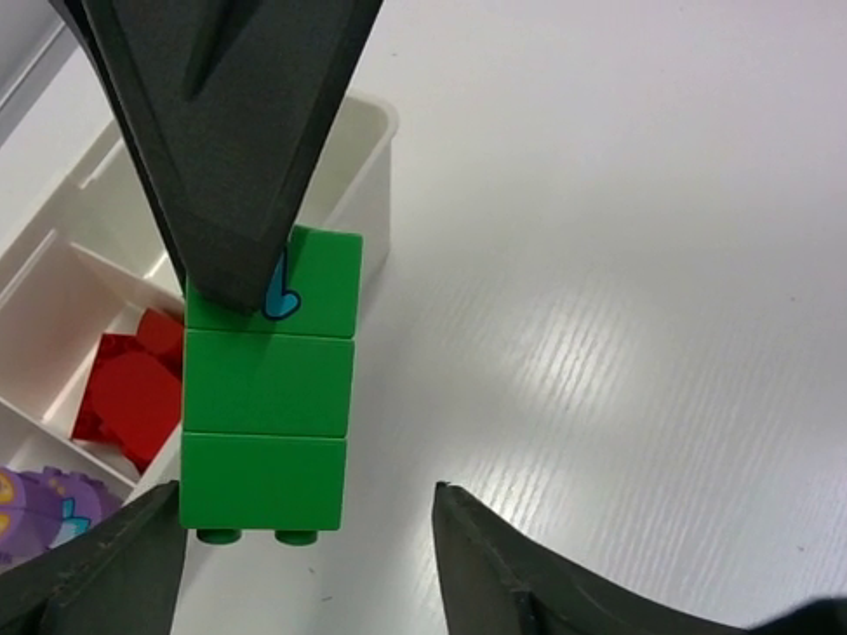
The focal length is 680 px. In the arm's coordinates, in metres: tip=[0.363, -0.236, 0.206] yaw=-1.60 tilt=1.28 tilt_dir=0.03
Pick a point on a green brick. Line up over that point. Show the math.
Green brick: at (244, 482)
Spot straight below the gripper: (306, 503)
Offset right in the image: about -0.006 m
Offset up in the image: about -0.002 m
Image right, in the arm's axes = (cos(yaw), sin(yaw)) = (cos(-1.60), sin(-1.60)) = (-0.029, -1.000)
Image up, in the arm's axes = (-sin(yaw), cos(yaw)) = (1.000, -0.029)
Move = offset right * image right + offset up * image up = -0.006 * (-0.029, -1.000) + (-0.002) * (1.000, -0.029) = (-0.002, 0.006) m
Target = tip + move = (0.363, -0.236) + (-0.002, 0.006) = (0.361, -0.230) m
Distance to move = sqrt((-0.002)^2 + 0.006^2) = 0.006 m
Lined up before the move (within 0.02 m)? 0.006 < 0.02, so yes
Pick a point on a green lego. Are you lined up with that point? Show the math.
Green lego: at (317, 305)
Spot straight below the gripper: (306, 503)
Offset right in the image: about 0.011 m
Offset up in the image: about 0.026 m
Image right, in the arm's axes = (cos(yaw), sin(yaw)) = (cos(-1.60), sin(-1.60)) = (-0.029, -1.000)
Image up, in the arm's axes = (-sin(yaw), cos(yaw)) = (1.000, -0.029)
Move = offset right * image right + offset up * image up = 0.011 * (-0.029, -1.000) + 0.026 * (1.000, -0.029) = (0.026, -0.012) m
Target = tip + move = (0.363, -0.236) + (0.026, -0.012) = (0.389, -0.248) m
Distance to move = sqrt(0.026^2 + (-0.012)^2) = 0.029 m
Lined up (within 0.02 m)? 0.029 >= 0.02, so no
